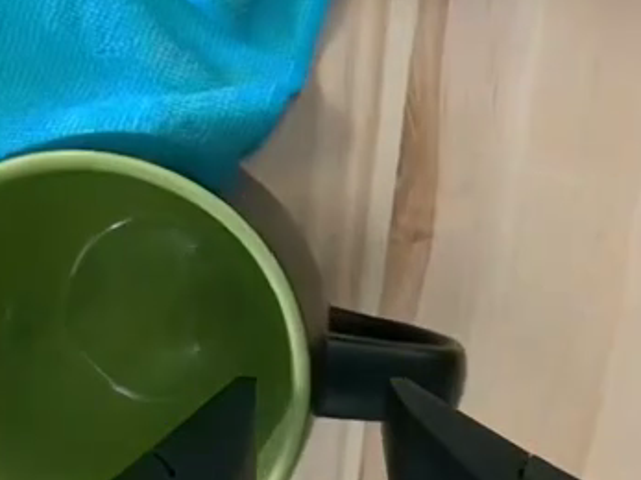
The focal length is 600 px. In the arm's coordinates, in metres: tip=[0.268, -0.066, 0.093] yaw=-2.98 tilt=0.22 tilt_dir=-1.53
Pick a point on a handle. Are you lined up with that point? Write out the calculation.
Handle: at (379, 351)
Going straight down, the gripper lands at: (323, 388)
Gap right in the picture ≈ 0.012 m
Gap up in the picture ≈ 0.007 m
Picture right, in the arm's axes = (cos(yaw), sin(yaw)) = (cos(-2.98), sin(-2.98)) = (-0.987, -0.161)
Picture up, in the arm's axes = (-sin(yaw), cos(yaw)) = (0.161, -0.987)
Move = gap right × picture right + gap up × picture up = 0.012 × (-0.987, -0.161) + 0.007 × (0.161, -0.987) = (-0.011, -0.009) m
New position = tip + move = (0.268, -0.066) + (-0.011, -0.009) = (0.257, -0.075) m
Distance to move = √((-0.011)² + (-0.009)²) = 0.014 m
Lined up (within 0.02 m)? 0.014 < 0.02, so yes
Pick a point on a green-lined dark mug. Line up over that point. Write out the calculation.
Green-lined dark mug: at (84, 288)
Going straight down, the gripper lands at: (323, 388)
Gap right in the picture ≈ -0.066 m
Gap up in the picture ≈ 0.015 m
Picture right, in the arm's axes = (cos(yaw), sin(yaw)) = (cos(-2.98), sin(-2.98)) = (-0.987, -0.161)
Picture up, in the arm's axes = (-sin(yaw), cos(yaw)) = (0.161, -0.987)
Move = gap right × picture right + gap up × picture up = -0.066 × (-0.987, -0.161) + 0.015 × (0.161, -0.987) = (0.068, -0.004) m
New position = tip + move = (0.268, -0.066) + (0.068, -0.004) = (0.336, -0.070) m
Distance to move = √(0.068² + (-0.004)²) = 0.068 m
Lined up already (within 0.02 m)? 0.068 ≥ 0.02, so no
